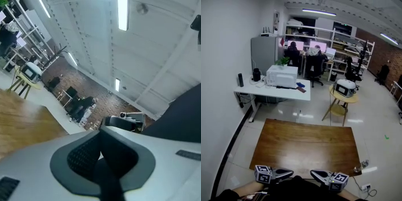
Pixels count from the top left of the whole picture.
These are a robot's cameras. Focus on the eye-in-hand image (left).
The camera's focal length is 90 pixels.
The real-world distance between pixel column 109, row 73 and pixel column 49, row 22 is approximately 4.10 m.
The Euclidean distance from pixel column 132, row 80 to pixel column 131, row 79 measures 0.07 m.
Pixel column 109, row 73 appears at a camera distance of 3.99 m.
The camera sees pixel column 148, row 18 at a depth of 1.08 m.
Of pixel column 137, row 53 and pixel column 131, row 79, the one farther from the camera is pixel column 131, row 79.
Seen from the camera, pixel column 49, row 22 lies at a depth of 2.86 m.
Pixel column 132, row 80 lies at roughly 3.44 m from the camera.
